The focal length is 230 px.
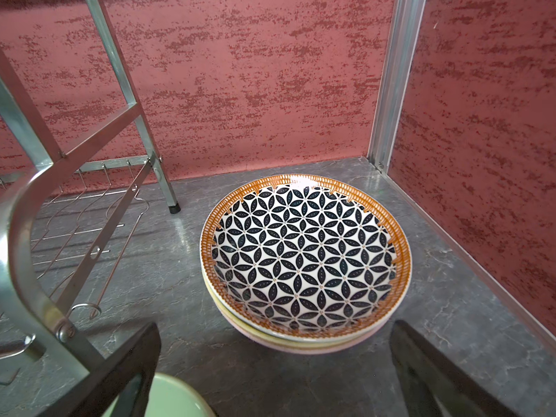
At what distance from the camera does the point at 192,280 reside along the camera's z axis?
264mm

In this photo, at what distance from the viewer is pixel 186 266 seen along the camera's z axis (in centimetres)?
27.9

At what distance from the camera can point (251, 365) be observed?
0.644 ft

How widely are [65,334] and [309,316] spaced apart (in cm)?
16.5

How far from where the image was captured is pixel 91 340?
217 mm

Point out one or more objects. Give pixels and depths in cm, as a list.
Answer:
- pink plate (320, 351): 16.9 cm
- pale green bowl (173, 397): 11.9 cm
- black-and-white geometric plate (302, 256): 25.6 cm

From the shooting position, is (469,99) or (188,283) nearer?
(188,283)

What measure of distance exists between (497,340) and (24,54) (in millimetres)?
648

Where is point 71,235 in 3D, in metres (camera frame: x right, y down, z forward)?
(-0.295, 0.035, 0.325)

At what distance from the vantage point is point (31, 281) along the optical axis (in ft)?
0.39

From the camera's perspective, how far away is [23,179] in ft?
0.42

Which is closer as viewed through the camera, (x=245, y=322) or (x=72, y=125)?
(x=245, y=322)

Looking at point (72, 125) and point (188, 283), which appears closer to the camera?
point (188, 283)

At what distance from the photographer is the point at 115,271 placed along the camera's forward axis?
27.8 centimetres

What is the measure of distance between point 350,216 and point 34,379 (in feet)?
1.09

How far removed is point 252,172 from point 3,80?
340 mm

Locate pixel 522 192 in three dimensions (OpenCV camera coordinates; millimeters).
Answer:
(264, -16, 261)

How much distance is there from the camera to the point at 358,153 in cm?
51.1
